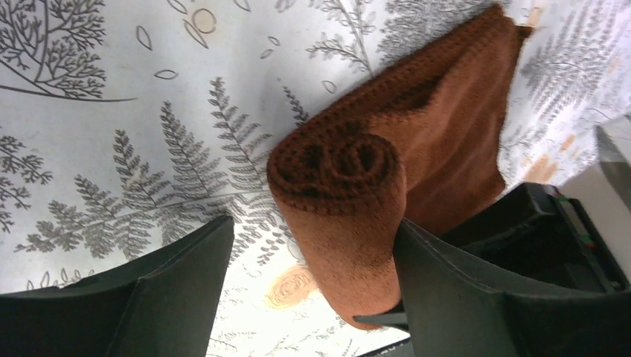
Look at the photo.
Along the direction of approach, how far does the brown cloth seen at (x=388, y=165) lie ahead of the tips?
0.9 cm
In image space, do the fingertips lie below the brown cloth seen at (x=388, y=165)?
Yes
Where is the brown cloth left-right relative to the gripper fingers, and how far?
Right 3.2 cm
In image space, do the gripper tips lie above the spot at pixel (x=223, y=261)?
Yes
